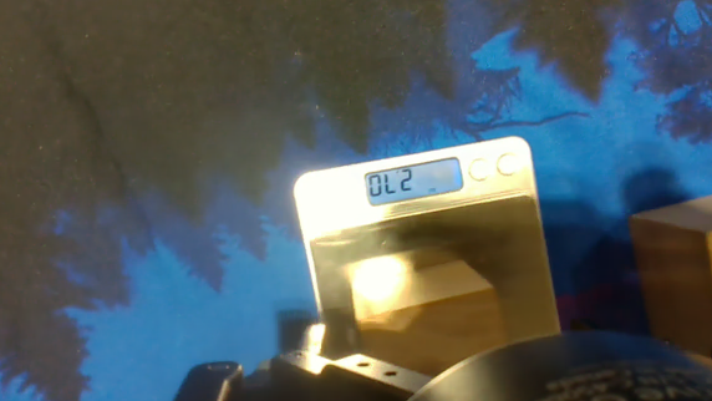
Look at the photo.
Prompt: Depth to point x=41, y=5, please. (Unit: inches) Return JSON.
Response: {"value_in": 9.7}

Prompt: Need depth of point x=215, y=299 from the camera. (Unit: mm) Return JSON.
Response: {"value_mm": 260}

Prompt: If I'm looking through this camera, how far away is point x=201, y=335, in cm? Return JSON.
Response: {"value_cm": 26.1}

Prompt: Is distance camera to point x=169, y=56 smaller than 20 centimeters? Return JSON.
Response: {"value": false}

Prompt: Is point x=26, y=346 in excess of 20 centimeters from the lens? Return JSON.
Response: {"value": true}

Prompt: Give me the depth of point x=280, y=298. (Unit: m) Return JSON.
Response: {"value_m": 0.261}

